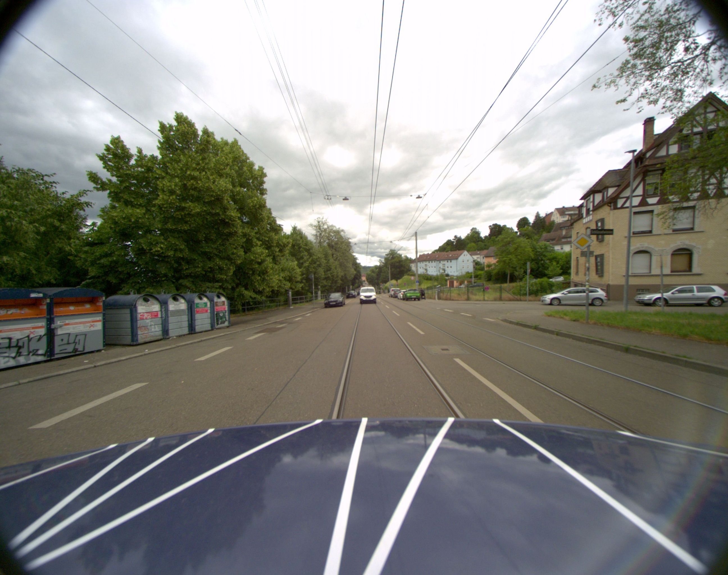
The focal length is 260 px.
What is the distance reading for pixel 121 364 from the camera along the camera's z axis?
279 inches

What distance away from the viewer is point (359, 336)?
8.99m

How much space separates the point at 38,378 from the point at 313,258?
24.4 m

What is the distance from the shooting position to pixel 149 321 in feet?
28.9

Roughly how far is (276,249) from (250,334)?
37.1 ft

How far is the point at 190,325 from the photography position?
10323mm

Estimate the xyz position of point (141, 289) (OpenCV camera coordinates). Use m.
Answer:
(-11.07, -0.06, 12.65)

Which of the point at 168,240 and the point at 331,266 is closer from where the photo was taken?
the point at 168,240

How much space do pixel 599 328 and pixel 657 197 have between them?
69.1ft

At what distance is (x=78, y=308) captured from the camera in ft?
24.6

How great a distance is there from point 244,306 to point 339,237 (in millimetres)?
32701

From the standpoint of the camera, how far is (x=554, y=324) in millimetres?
9865

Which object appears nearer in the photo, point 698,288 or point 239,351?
point 239,351

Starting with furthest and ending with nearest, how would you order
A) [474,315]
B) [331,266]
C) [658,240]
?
[331,266], [658,240], [474,315]

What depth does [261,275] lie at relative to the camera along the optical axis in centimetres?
1836

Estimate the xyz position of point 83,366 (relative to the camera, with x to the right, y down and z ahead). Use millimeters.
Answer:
(-7487, 2018, 6787)

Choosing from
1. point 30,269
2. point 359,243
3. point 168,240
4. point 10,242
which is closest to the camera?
point 10,242

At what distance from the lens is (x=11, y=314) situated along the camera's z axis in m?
6.23

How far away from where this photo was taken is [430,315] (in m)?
15.5

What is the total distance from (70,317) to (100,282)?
6.92 m

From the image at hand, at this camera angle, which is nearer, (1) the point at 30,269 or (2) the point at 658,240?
(1) the point at 30,269

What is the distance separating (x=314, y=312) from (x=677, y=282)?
28692mm

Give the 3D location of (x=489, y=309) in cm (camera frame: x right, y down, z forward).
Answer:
(930, 144, 1920)
